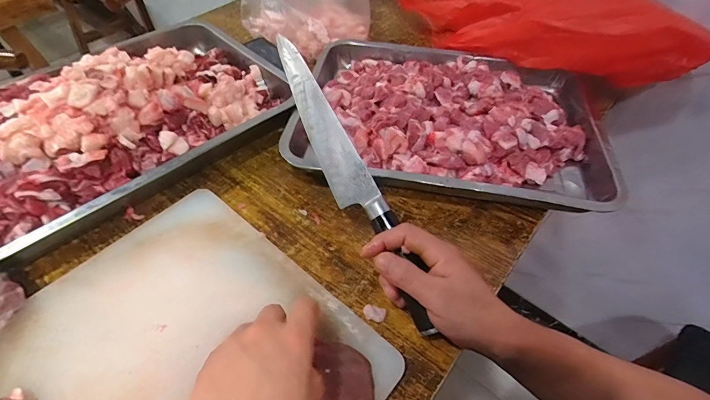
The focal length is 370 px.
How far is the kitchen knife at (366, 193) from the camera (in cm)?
35.2
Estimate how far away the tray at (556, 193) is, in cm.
48.3
